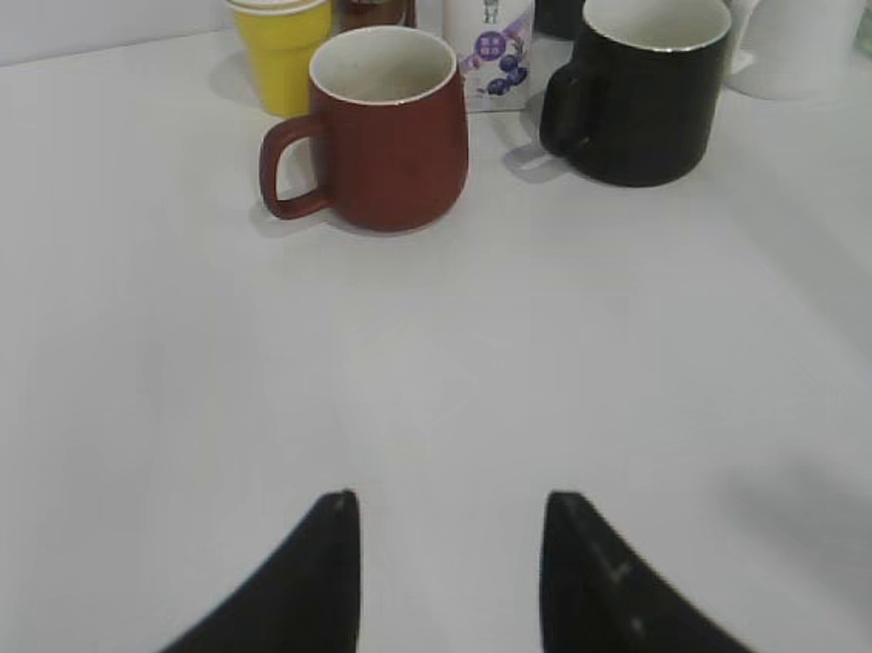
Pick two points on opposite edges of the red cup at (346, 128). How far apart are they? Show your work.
Actual span: about 10.4 cm
Opposite edges: (270, 128), (467, 128)
Span in the image = 467 - 270 = 197 px
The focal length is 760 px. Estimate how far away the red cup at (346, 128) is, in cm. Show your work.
Distance from the camera = focal length * actual span / span in the image = 760 * 10.4 / 197 = 40.1 cm
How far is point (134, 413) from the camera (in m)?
0.348
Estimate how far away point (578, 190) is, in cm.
44.9
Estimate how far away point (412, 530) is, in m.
0.307
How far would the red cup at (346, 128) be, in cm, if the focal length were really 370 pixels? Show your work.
Distance from the camera = focal length * actual span / span in the image = 370 * 10.4 / 197 = 19.5 cm
